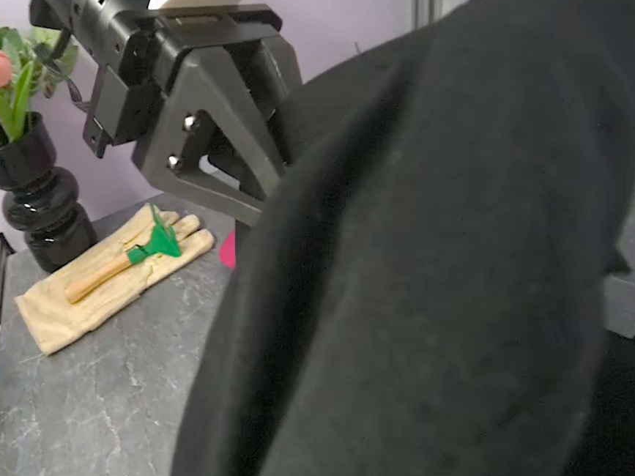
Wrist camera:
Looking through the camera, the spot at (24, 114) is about 48.5 centimetres away.
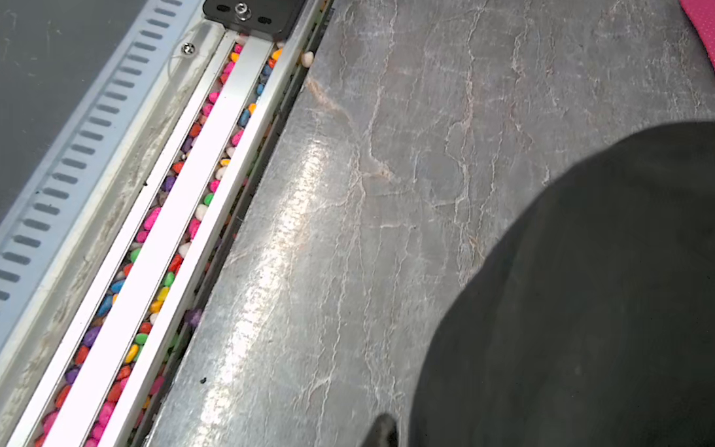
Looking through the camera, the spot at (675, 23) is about 33.7 centimetres away.
